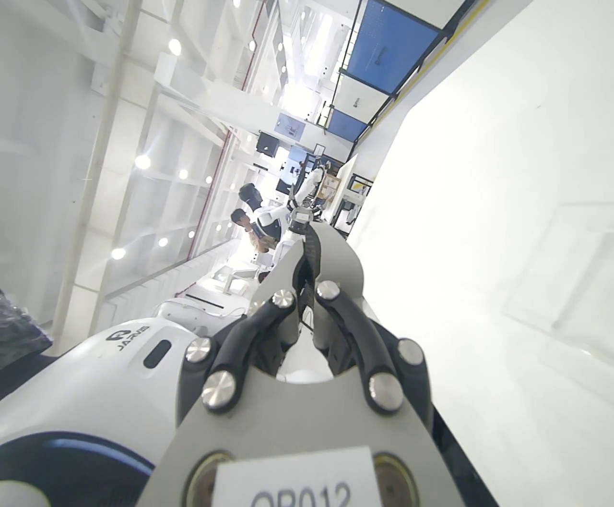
1. Range to point (491, 280)?
Approximately 229 mm.
2. What's the distance from my viewpoint to point (493, 222)?
257 mm.
3. Estimate depth: point (103, 26).
Close to 3437 mm.
